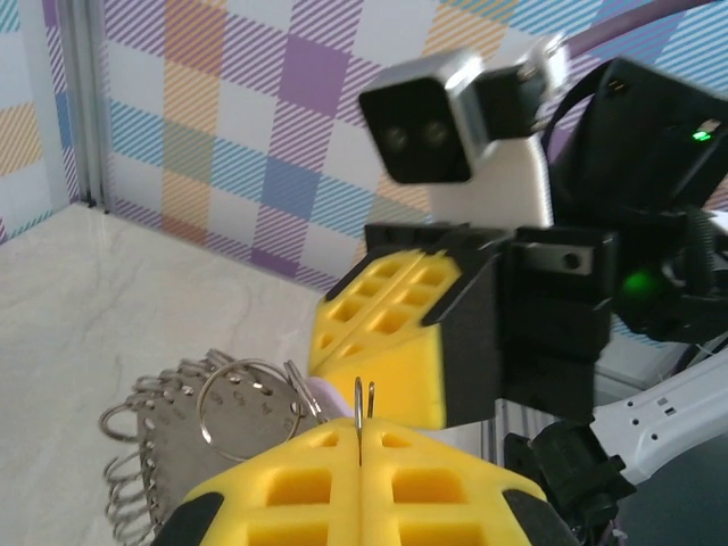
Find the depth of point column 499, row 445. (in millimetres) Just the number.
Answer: 581
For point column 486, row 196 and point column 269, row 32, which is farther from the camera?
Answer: point column 269, row 32
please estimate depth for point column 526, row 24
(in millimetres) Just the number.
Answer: 527
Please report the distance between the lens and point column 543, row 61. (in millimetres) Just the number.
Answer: 147
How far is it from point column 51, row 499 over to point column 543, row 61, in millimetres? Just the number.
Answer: 500
